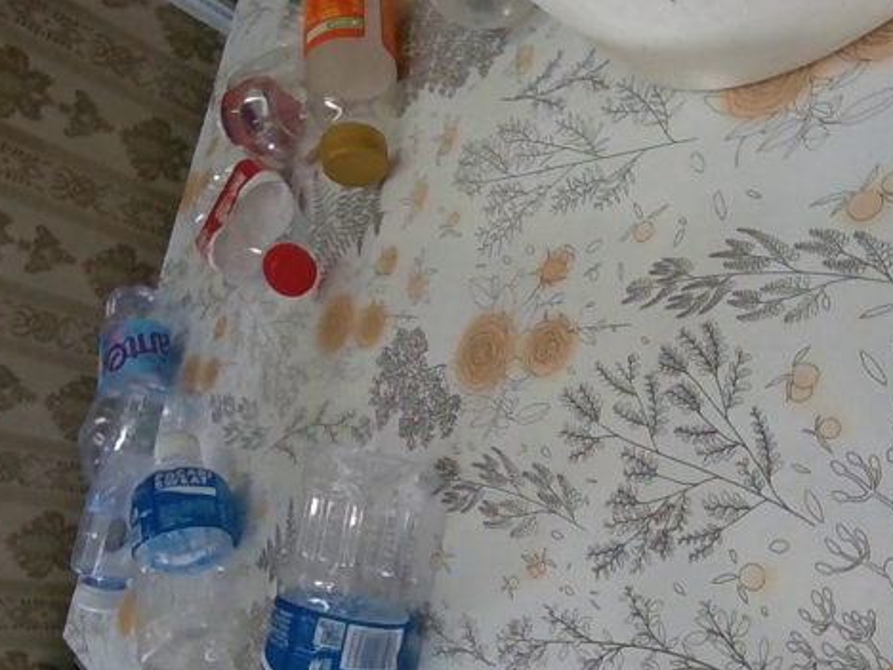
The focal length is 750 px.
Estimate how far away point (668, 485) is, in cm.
27.7
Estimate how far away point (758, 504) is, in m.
0.251
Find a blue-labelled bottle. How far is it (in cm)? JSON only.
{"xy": [136, 340], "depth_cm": 62.9}
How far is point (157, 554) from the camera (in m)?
0.480
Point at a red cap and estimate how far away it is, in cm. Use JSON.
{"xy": [289, 268], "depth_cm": 47.0}
